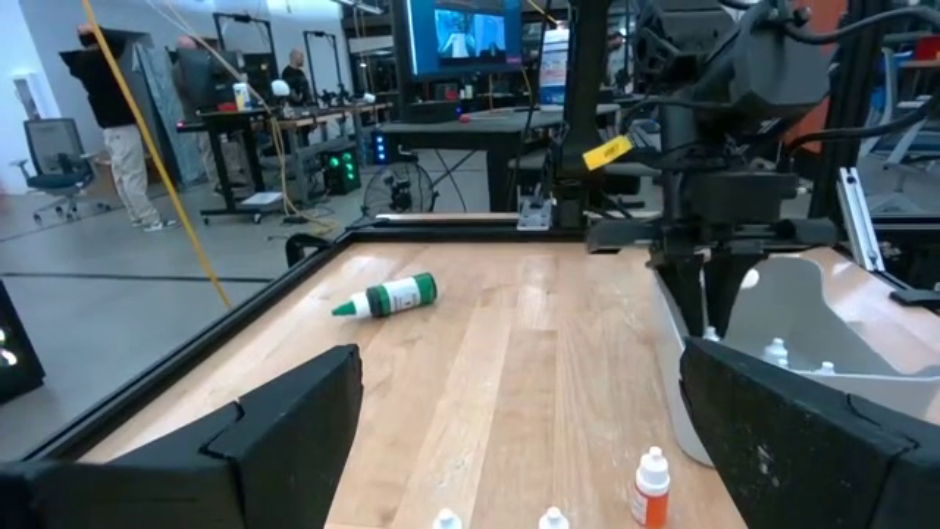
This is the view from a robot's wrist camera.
Prompt: Relative to my gripper, is the green bottle at (403, 294) on the left or the right?
Response: left

Prompt: distance left right from fingers to the small orange bottle at (651, 487) (centimeters)?
Response: right 8.7 centimeters

Prompt: How much further along its pointing direction must the tool tip go to reach the level of the small orange bottle at (651, 487) (centimeters)?
Response: 10.8 centimeters

Prompt: How far forward along the tool axis does the green bottle at (403, 294) sit relative to the gripper's fingertips (centimeters)?
Response: 40.5 centimeters

